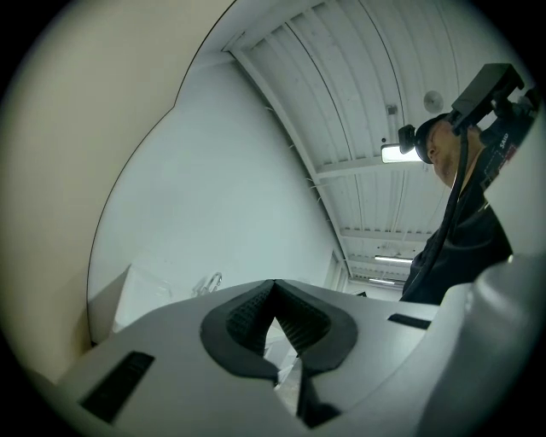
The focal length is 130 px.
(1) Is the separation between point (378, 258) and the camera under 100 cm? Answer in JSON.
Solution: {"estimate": false}
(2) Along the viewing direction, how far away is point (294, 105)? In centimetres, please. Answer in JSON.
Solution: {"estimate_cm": 131.9}
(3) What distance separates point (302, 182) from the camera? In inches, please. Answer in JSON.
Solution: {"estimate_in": 77.6}
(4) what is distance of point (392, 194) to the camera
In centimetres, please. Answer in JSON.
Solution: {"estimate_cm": 169.9}
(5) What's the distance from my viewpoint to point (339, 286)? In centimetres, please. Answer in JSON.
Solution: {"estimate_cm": 482.1}
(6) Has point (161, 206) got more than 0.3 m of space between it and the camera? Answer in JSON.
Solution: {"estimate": true}
